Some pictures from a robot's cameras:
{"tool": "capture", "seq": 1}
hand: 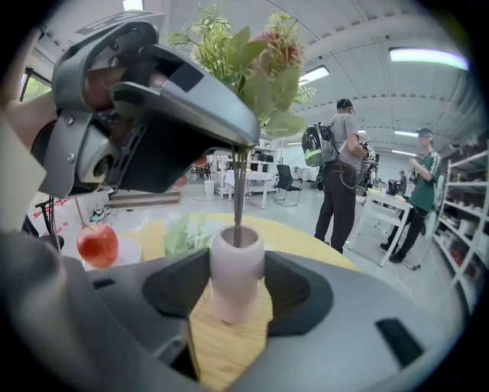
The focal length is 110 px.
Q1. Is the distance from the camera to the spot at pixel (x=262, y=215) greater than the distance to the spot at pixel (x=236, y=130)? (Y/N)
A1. Y

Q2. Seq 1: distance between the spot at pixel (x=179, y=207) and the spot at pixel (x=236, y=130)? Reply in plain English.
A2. The spot at pixel (x=179, y=207) and the spot at pixel (x=236, y=130) are 2.60 meters apart.

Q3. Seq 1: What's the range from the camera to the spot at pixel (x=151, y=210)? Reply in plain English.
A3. The depth at the spot at pixel (x=151, y=210) is 2.03 meters.

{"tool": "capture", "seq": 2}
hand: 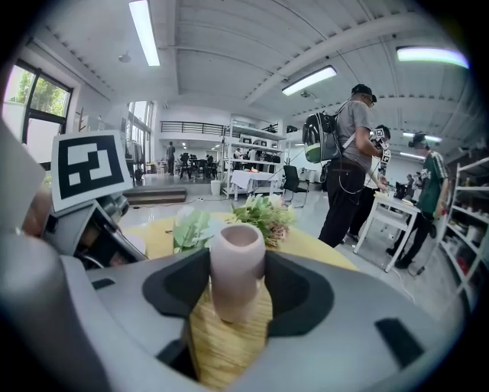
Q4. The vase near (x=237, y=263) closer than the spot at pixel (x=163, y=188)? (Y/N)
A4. Y

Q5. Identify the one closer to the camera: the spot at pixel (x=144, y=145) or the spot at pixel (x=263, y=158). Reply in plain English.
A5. Comparing the spot at pixel (x=144, y=145) with the spot at pixel (x=263, y=158), the nearer to the camera is the spot at pixel (x=263, y=158).

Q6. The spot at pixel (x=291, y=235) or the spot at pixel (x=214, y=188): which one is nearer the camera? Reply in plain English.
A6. Looking at the spot at pixel (x=291, y=235) and the spot at pixel (x=214, y=188), what sits nearer the lens is the spot at pixel (x=291, y=235).

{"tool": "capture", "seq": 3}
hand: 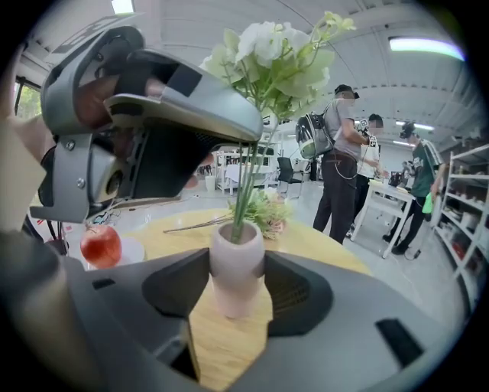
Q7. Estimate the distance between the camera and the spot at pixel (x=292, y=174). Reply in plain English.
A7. The spot at pixel (x=292, y=174) appears at a camera distance of 2.44 meters.

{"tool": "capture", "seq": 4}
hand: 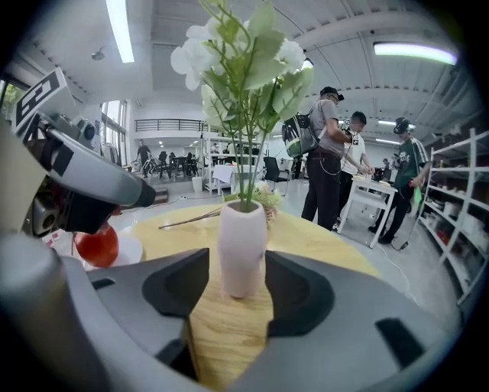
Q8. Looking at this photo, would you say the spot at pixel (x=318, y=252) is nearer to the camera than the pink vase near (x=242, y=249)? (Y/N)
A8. N

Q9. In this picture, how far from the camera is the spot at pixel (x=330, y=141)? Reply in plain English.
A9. Seen from the camera, the spot at pixel (x=330, y=141) lies at a depth of 0.80 meters.

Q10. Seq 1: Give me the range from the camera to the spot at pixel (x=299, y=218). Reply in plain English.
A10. The camera's distance to the spot at pixel (x=299, y=218) comes out to 2.09 meters.

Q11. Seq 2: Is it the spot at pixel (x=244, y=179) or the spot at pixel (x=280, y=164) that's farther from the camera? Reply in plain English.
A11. Of the spot at pixel (x=244, y=179) and the spot at pixel (x=280, y=164), the more remote from the camera is the spot at pixel (x=280, y=164).

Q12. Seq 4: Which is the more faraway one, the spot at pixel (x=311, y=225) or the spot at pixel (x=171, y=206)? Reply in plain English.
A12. From the camera's viewpoint, the farther of the spot at pixel (x=311, y=225) and the spot at pixel (x=171, y=206) is the spot at pixel (x=171, y=206).

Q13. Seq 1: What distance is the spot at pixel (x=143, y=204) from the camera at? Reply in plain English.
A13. Along the camera's viewing axis, the spot at pixel (x=143, y=204) is 2.25 meters out.

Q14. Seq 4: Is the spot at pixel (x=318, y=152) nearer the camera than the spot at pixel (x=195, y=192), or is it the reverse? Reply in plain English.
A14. In the depth comparison of the spot at pixel (x=318, y=152) and the spot at pixel (x=195, y=192), the closer one is the spot at pixel (x=318, y=152).

